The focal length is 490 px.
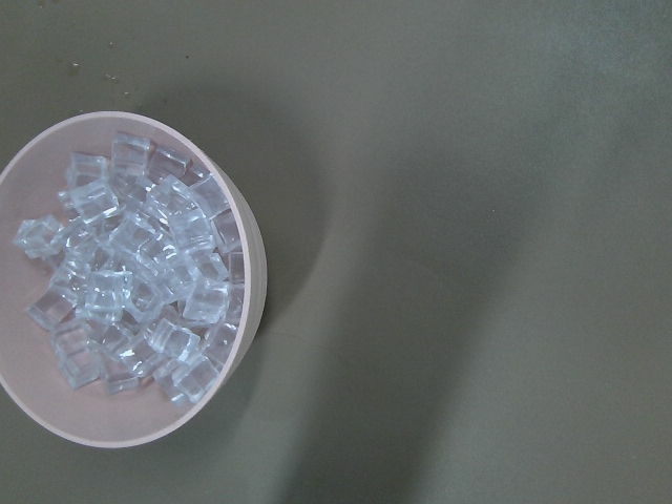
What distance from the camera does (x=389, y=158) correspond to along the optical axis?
0.338 metres

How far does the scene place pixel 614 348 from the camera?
29.7 centimetres

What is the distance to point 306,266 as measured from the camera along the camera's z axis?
353 millimetres

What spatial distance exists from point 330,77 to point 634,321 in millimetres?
257

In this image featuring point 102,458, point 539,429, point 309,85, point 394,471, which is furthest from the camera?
point 102,458

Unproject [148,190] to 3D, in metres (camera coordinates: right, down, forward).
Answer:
(-0.125, -0.040, 0.322)

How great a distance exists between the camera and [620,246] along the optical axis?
0.976ft

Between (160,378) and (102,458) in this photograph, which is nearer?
(160,378)

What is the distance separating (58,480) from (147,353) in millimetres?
188

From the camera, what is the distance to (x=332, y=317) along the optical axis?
34.7 centimetres

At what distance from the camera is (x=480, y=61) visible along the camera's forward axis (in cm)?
32.2

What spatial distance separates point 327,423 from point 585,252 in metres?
0.208

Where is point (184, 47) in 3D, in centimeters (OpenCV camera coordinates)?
(-12.1, -16.0, 38.4)

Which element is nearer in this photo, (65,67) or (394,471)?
(394,471)

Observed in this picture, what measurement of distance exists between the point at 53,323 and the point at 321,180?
0.704ft

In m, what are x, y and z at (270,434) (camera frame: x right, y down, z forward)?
(-0.049, 0.136, 0.358)

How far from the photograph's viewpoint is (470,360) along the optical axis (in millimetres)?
321

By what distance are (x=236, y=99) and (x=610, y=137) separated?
0.260 m

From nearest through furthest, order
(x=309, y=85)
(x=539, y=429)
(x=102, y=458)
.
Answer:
1. (x=539, y=429)
2. (x=309, y=85)
3. (x=102, y=458)

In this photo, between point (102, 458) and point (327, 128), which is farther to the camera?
point (102, 458)

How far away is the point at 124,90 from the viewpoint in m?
0.399

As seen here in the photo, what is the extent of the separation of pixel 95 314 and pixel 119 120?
0.420 feet

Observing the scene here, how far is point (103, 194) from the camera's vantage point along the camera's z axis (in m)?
0.328
